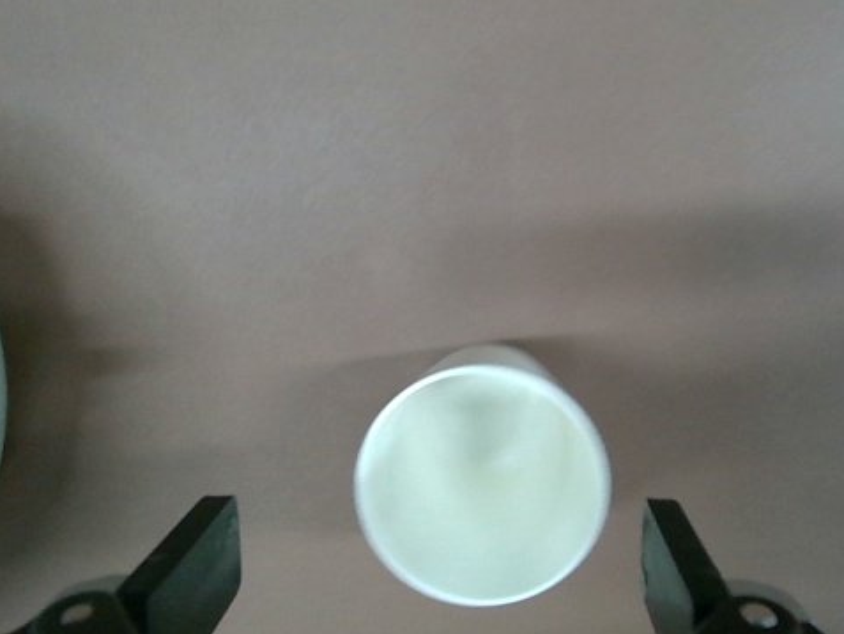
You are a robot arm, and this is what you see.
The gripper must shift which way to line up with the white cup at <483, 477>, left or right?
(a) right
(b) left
a

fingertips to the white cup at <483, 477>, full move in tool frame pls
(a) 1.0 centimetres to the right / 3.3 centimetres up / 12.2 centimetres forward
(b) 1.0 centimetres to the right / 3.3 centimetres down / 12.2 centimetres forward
b

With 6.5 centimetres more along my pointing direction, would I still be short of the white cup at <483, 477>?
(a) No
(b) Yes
b

